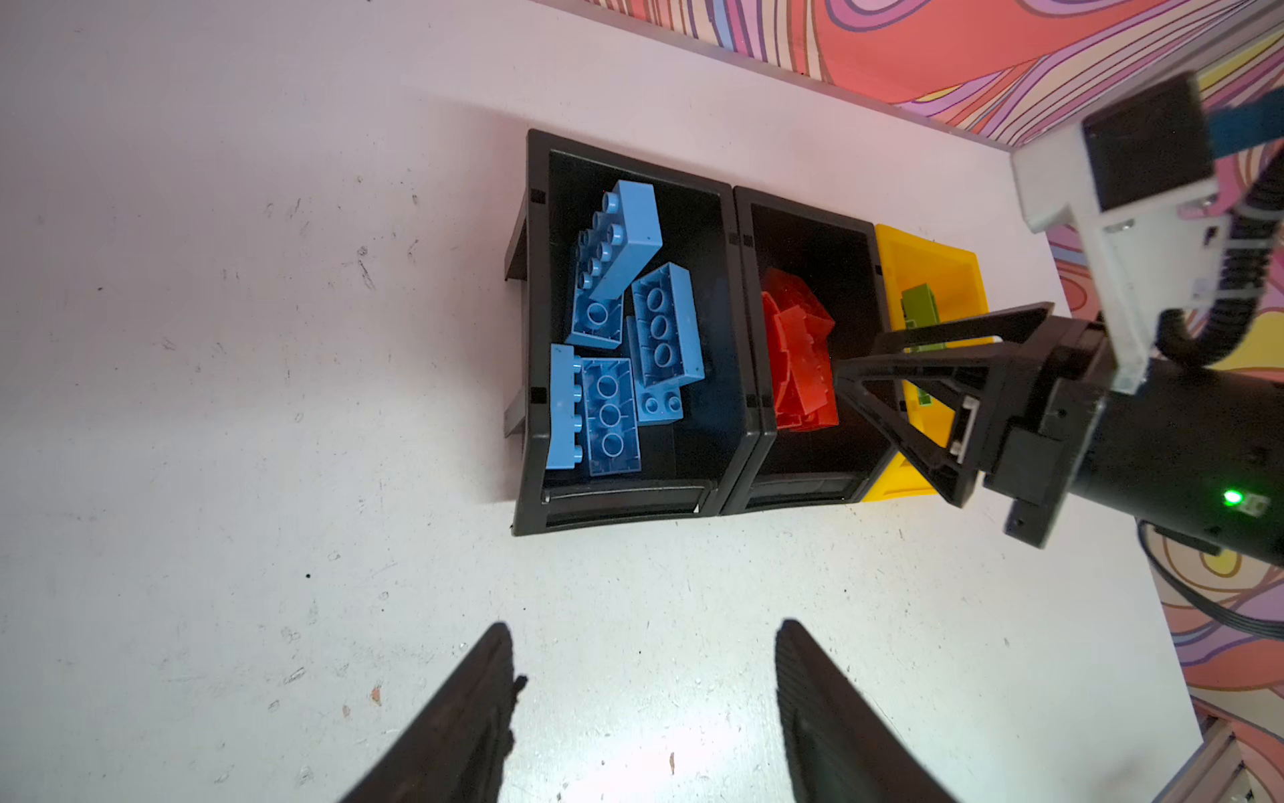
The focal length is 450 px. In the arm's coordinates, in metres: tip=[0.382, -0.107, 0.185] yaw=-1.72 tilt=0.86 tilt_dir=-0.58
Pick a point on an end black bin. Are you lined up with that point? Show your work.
End black bin: pixel (697, 450)
Where the gripper would land if it went straight down: (507, 582)
Offset right in the image: about 0.100 m
Offset up in the image: about 0.069 m
Image right, in the arm's axes = (cos(yaw), sin(yaw)) = (cos(-1.72), sin(-1.72)) = (-0.149, -0.989)
Image up, in the arm's axes = (-sin(yaw), cos(yaw)) = (0.989, -0.149)
Move = offset right * image right + offset up * image up = 0.100 * (-0.149, -0.989) + 0.069 * (0.989, -0.149) = (0.053, -0.109) m
Target = tip + move = (0.382, -0.107) + (0.053, -0.109) = (0.435, -0.216) m
Distance to move = sqrt(0.053^2 + (-0.109)^2) = 0.121 m
Lined up (within 0.02 m)? 0.121 >= 0.02, so no
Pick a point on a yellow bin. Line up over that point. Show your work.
Yellow bin: pixel (916, 260)
Where the gripper would land if it went straight down: (507, 582)
Offset right in the image: about 0.277 m
Offset up in the image: about 0.211 m
Image right, in the arm's axes = (cos(yaw), sin(yaw)) = (cos(-1.72), sin(-1.72)) = (-0.149, -0.989)
Image up, in the arm's axes = (-sin(yaw), cos(yaw)) = (0.989, -0.149)
Move = offset right * image right + offset up * image up = 0.277 * (-0.149, -0.989) + 0.211 * (0.989, -0.149) = (0.167, -0.305) m
Target = tip + move = (0.382, -0.107) + (0.167, -0.305) = (0.549, -0.412) m
Distance to move = sqrt(0.167^2 + (-0.305)^2) = 0.348 m
Lined up already (within 0.02 m)? 0.348 >= 0.02, so no
